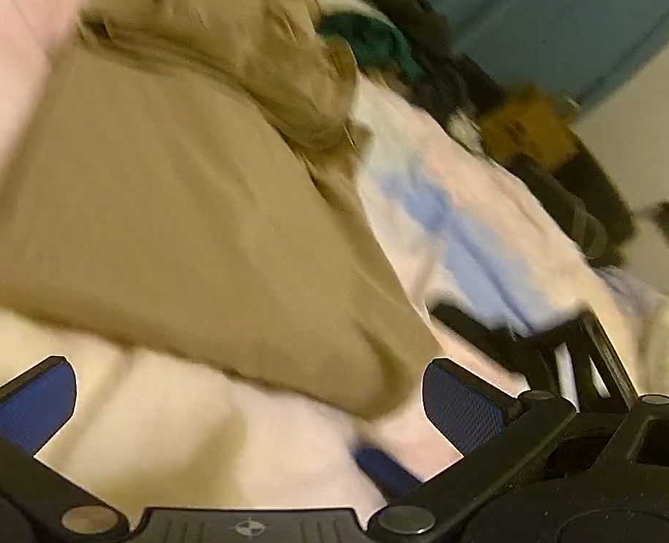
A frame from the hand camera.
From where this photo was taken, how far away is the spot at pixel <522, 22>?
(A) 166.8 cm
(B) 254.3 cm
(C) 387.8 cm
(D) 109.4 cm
(A)
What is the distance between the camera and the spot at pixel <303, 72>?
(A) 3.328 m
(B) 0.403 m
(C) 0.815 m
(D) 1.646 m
(B)
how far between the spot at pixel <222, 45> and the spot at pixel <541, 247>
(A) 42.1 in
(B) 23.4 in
(B)
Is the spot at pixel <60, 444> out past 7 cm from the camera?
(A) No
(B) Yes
(B)
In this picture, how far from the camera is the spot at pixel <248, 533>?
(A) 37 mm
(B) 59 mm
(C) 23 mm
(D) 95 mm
(B)
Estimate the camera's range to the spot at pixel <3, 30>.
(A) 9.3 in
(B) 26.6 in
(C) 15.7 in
(A)
